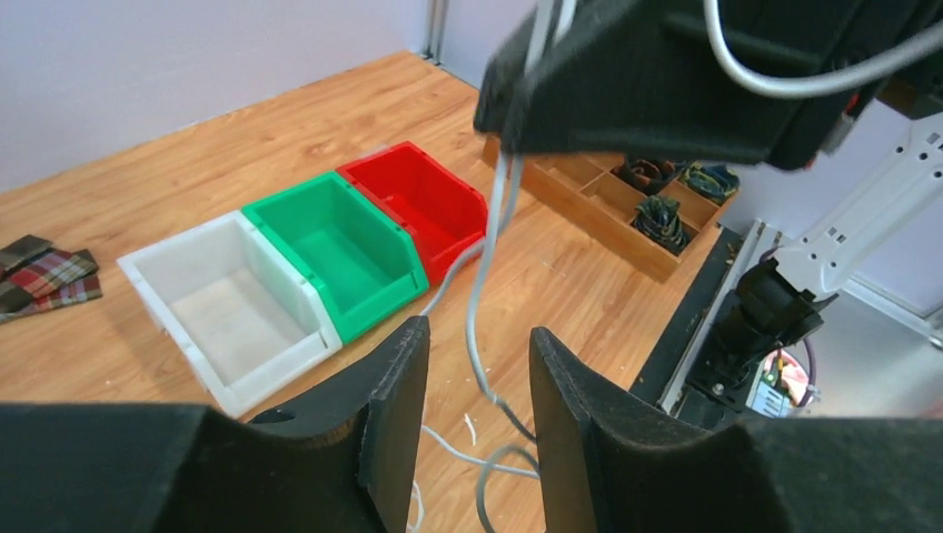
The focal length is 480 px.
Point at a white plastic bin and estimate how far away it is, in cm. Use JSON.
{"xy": [227, 297], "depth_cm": 52.3}
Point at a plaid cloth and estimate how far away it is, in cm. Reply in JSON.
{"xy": [60, 267], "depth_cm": 49.5}
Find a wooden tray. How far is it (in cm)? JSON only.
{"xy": [587, 204], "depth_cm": 69.4}
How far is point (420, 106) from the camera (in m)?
0.85
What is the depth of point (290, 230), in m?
0.57
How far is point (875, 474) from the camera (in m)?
0.03
